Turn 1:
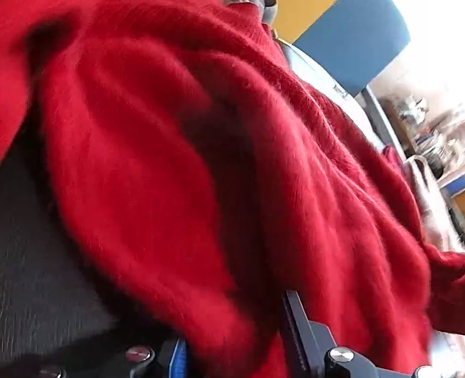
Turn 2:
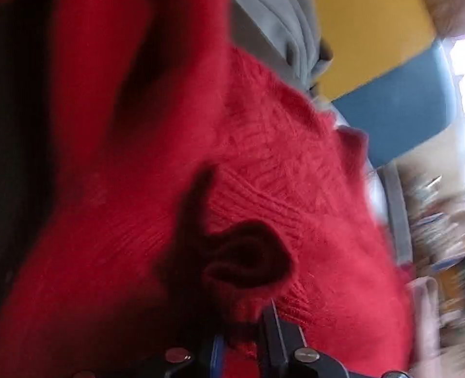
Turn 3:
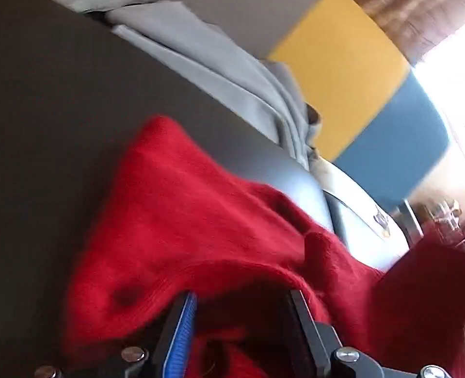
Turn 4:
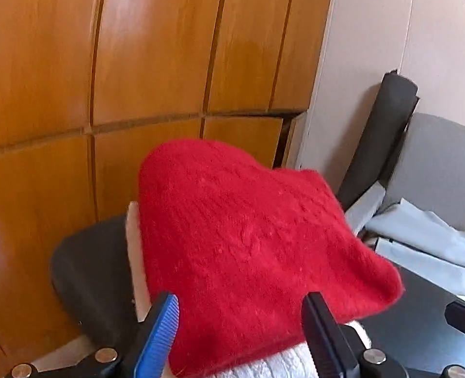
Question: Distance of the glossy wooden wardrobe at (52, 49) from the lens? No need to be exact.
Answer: Approximately 0.44 metres.

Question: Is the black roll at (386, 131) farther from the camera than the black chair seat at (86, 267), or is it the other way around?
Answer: The black roll.

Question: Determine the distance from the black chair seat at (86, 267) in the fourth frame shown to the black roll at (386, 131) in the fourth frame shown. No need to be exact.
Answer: Approximately 1.13 metres.

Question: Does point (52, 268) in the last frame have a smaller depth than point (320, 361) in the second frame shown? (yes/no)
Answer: No.

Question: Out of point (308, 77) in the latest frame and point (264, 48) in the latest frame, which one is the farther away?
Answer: Point (308, 77) in the latest frame.

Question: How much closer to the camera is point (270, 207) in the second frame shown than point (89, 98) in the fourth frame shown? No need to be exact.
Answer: 0.39 metres.

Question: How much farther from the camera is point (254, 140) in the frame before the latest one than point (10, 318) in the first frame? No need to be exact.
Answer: 0.29 metres.

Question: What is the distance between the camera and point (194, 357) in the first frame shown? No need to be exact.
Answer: Approximately 0.09 metres.

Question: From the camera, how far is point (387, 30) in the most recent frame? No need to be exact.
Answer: Approximately 1.08 metres.

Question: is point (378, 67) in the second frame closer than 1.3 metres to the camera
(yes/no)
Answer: Yes.

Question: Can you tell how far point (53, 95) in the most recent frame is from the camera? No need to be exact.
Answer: Approximately 0.48 metres.

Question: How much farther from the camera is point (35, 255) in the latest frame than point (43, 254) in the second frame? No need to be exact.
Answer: 0.47 metres.

